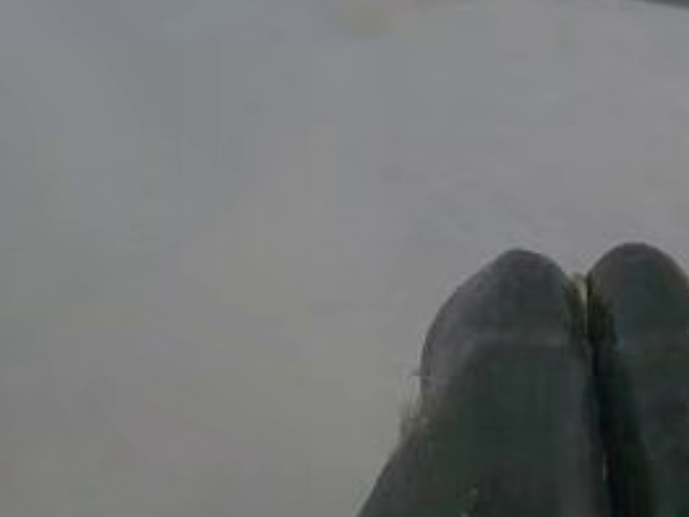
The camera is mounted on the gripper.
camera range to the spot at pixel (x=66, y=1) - 593 mm
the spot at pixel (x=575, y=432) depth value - 68 mm
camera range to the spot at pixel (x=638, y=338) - 75 mm
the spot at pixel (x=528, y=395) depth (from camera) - 70 mm
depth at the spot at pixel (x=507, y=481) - 64 mm
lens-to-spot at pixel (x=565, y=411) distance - 69 mm
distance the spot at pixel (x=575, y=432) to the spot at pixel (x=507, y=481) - 7 mm
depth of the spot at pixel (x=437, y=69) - 508 mm
